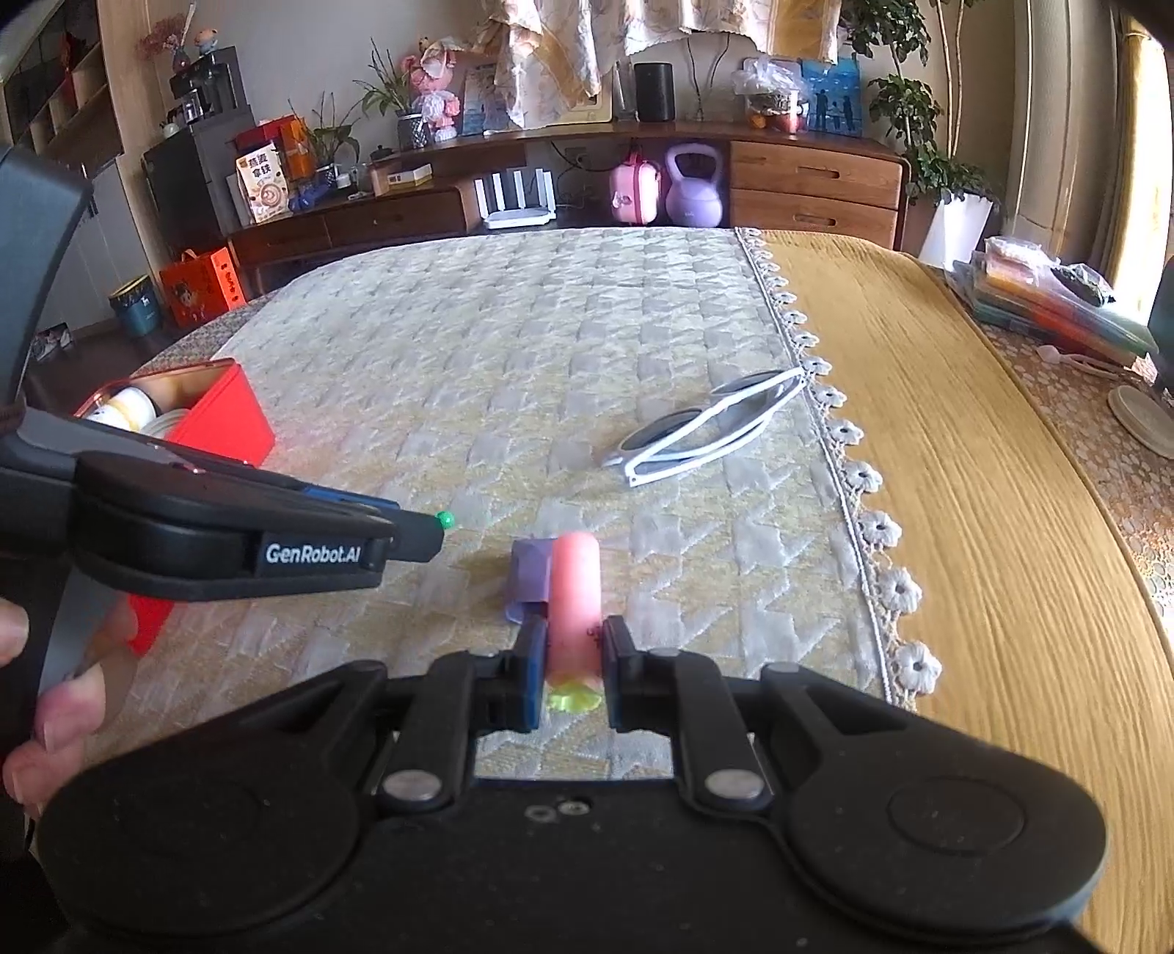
Is the breadth of the pink tube smaller than 0.03 m? yep
For this image, determine the depth of the pink tube. No need to be exact. 0.15 m
